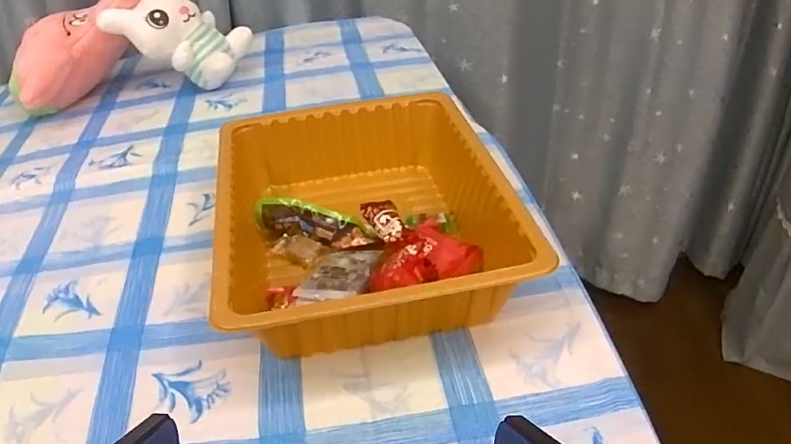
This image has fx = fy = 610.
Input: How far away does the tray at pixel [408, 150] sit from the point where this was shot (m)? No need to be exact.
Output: Approximately 0.57 metres
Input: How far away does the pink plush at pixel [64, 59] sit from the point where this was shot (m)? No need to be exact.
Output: Approximately 0.72 metres
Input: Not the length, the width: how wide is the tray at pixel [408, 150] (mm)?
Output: Approximately 217 millimetres
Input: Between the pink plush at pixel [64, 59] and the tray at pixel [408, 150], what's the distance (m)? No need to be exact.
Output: Approximately 0.48 metres
